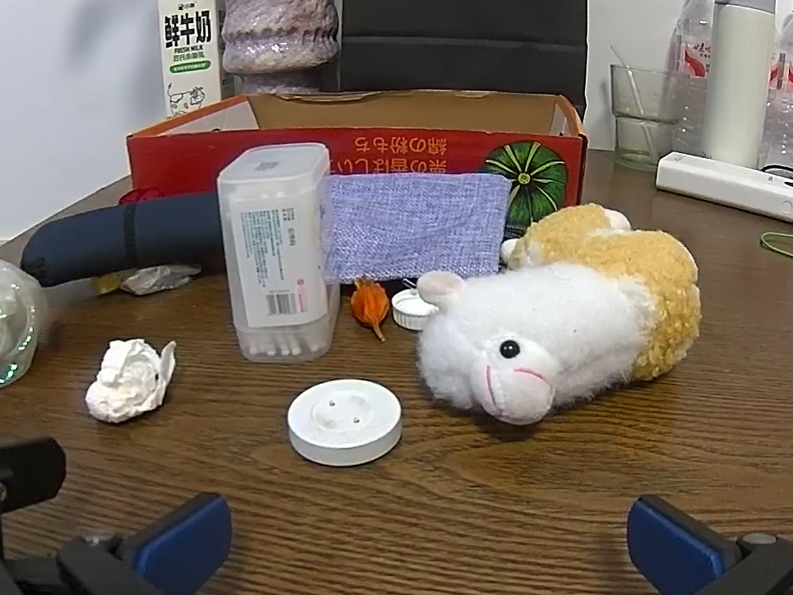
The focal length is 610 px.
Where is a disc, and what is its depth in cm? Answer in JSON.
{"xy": [345, 421], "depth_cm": 21.3}
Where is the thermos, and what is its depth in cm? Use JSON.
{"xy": [744, 64], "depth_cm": 49.1}
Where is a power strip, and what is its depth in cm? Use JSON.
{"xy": [735, 184], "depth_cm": 48.5}
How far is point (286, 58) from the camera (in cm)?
58.8
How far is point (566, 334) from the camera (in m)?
0.209
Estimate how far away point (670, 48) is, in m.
0.620
